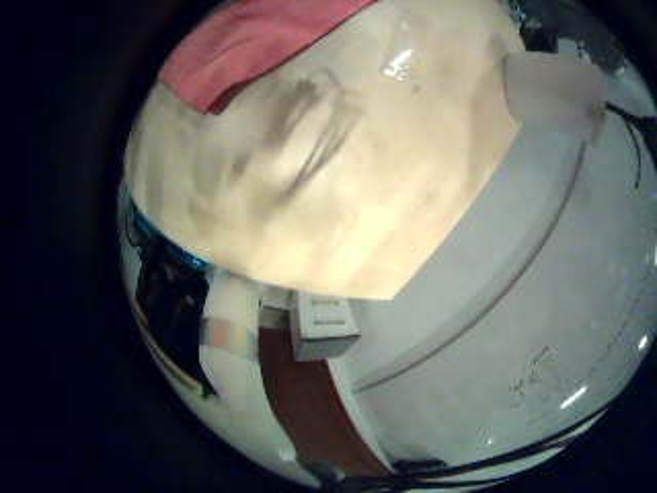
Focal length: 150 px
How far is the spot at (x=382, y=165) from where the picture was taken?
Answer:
7.7 in
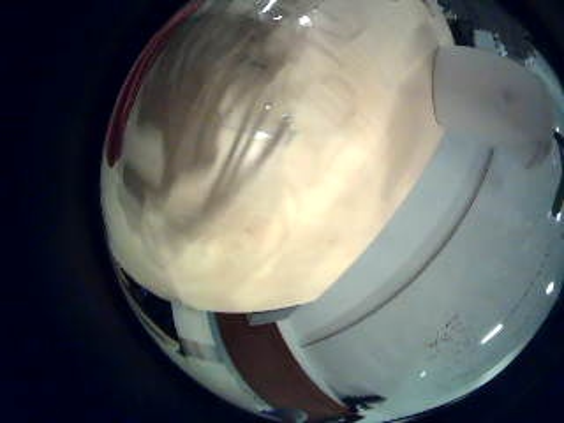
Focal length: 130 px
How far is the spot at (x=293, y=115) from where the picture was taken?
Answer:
3.2 in
